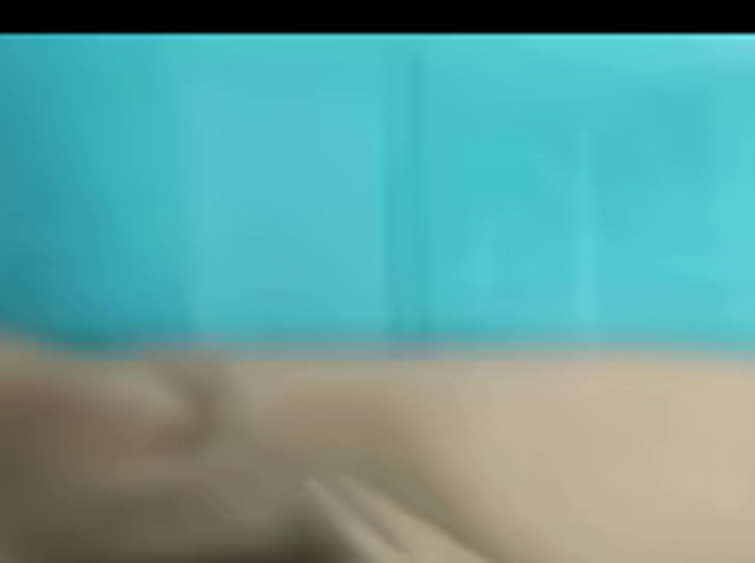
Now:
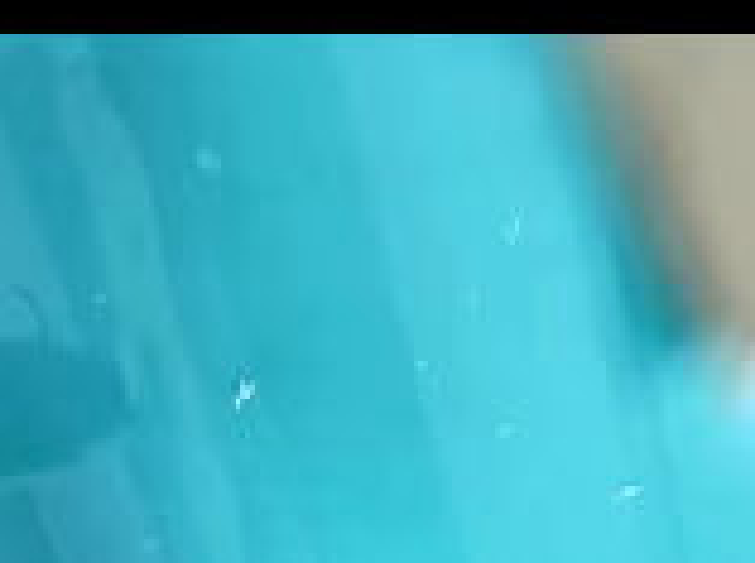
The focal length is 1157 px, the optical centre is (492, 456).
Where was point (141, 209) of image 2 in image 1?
out of view
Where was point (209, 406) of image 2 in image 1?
out of view
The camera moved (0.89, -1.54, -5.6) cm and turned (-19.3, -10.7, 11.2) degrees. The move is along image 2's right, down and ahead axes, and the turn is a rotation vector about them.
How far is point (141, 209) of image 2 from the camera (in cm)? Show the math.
Same point in image 1: out of view, so can't triangulate
Estimated depth: about 29.7 cm
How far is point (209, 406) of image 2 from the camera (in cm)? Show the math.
Same point in image 1: out of view, so can't triangulate
Estimated depth: about 31.4 cm
